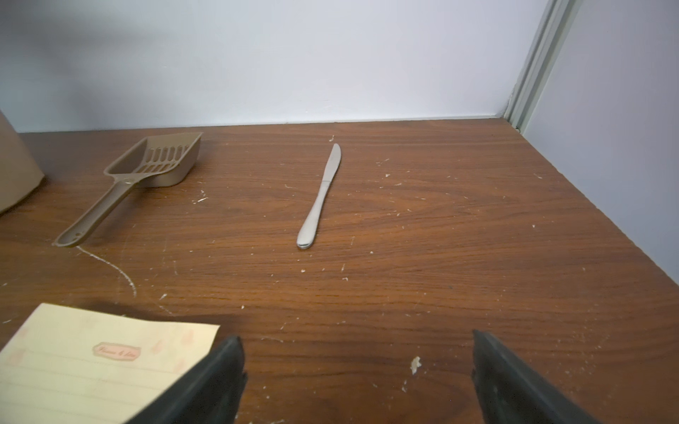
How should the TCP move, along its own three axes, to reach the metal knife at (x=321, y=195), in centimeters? left: 3.0, then down: 3.4, then forward: 22.9
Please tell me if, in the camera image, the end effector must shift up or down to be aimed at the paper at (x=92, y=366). down
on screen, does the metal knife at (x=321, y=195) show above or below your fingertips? above
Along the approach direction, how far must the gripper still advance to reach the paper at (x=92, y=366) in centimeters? 4.8
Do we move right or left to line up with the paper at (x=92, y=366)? left
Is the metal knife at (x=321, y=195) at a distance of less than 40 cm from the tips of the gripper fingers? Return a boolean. true
